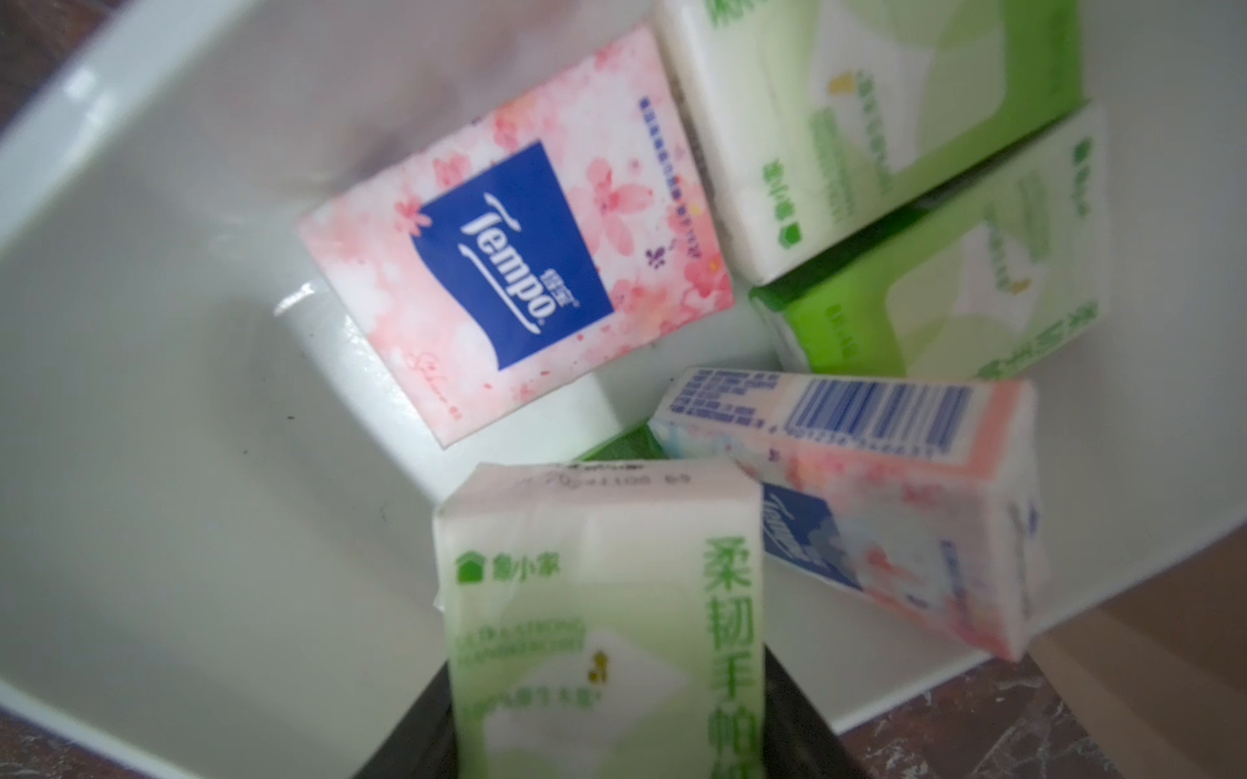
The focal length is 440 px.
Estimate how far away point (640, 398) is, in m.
0.135
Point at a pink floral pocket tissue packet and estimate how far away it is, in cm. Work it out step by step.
Location: (517, 255)
Opposite edges: (371, 343), (694, 161)
Span in pixels = √((694 - 371)² + (343 - 161)²) = 371 px
Real span ≈ 7.3 cm
Depth = focal length × real span / span in pixels = 440 × 7.3 / 371 = 8.7 cm
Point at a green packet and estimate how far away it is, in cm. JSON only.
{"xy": [971, 282], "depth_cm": 9.8}
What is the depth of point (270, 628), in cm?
10.9
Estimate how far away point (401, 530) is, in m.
0.144
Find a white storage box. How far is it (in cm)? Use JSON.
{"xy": [227, 472], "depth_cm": 11.2}
